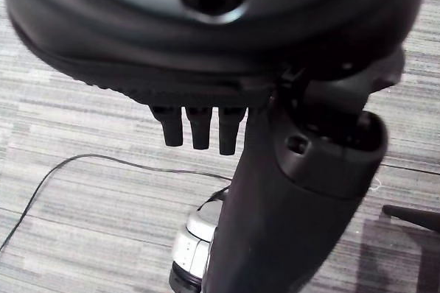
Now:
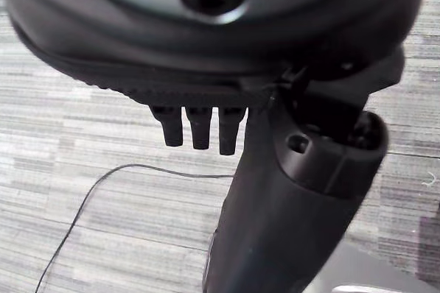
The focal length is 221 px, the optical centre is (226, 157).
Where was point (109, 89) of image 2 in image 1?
on the gripper
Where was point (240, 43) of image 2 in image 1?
on the gripper
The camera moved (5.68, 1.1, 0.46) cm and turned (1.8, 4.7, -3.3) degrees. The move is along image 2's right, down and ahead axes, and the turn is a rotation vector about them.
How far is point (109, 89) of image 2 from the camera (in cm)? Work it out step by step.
Same point in image 1: it moves with the camera, so can't triangulate
Estimated depth ≈ 5.8 cm
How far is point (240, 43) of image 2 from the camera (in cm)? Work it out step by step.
Same point in image 1: it moves with the camera, so can't triangulate
Estimated depth ≈ 4.7 cm
